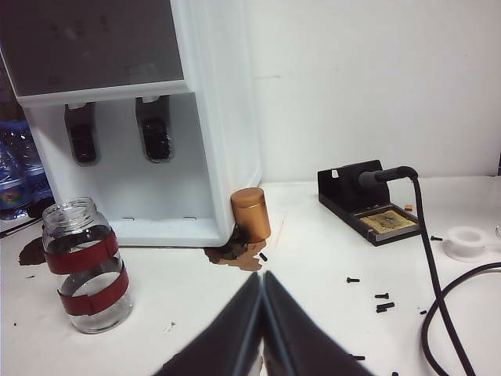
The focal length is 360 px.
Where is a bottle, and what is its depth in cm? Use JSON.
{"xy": [81, 246], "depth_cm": 32.5}
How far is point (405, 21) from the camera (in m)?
0.55
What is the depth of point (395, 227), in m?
0.47
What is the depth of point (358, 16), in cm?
55.6
